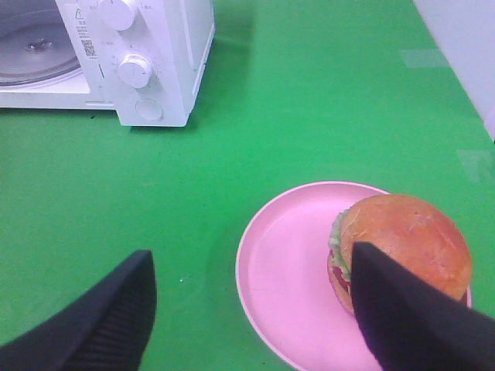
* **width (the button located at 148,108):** 0.035 m
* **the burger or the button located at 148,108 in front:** the burger
